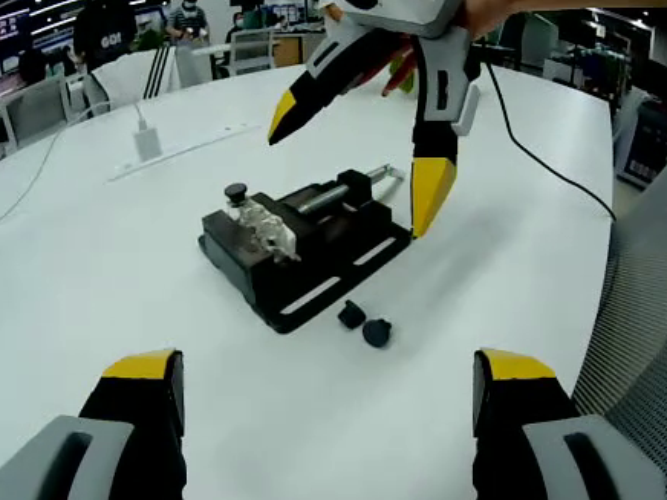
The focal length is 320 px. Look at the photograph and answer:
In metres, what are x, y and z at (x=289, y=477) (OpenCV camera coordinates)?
(-0.021, 0.122, 0.140)

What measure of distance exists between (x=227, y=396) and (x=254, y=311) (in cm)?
7.0

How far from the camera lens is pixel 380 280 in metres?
0.26

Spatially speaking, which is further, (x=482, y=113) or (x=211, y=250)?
(x=482, y=113)

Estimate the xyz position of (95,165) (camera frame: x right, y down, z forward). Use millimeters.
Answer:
(-429, -141, 454)

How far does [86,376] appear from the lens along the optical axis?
17.0cm

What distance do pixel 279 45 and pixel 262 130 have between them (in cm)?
432.4

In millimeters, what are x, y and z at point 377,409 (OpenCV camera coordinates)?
(26, 94, 173)

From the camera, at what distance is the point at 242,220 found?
0.23 m

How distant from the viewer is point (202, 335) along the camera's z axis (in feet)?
0.69

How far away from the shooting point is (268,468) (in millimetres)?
144

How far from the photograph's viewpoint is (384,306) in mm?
234

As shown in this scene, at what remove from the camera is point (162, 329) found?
21.2 cm

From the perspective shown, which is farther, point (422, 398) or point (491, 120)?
point (491, 120)

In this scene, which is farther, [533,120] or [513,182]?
[533,120]

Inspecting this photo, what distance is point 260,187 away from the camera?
1.220ft

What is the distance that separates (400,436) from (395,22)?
0.803 ft

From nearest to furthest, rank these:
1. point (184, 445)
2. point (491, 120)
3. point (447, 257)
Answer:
point (184, 445) → point (447, 257) → point (491, 120)

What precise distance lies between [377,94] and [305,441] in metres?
0.78

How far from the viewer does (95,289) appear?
0.772ft

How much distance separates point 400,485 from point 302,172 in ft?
1.17

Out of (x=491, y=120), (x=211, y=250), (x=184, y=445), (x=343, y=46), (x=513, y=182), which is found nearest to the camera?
(x=184, y=445)

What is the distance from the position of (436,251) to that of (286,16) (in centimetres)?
629.3
